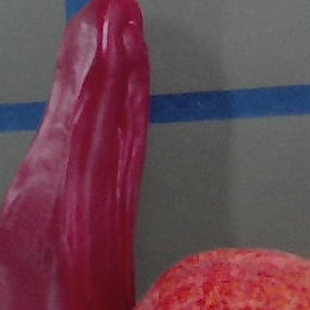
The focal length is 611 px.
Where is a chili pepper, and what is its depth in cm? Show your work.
Location: (73, 214)
Endpoints: (5, 197), (137, 207)
Size in the image = √((137 - 5)² + (207 - 197)²) = 132 px
Physical size ≈ 4.0 cm
Distance from the camera = focal length × physical size / size in the image = 611 × 4.0 / 132 = 18.5 cm
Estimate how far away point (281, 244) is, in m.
0.199
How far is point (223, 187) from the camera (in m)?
0.203
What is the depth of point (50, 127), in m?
0.186
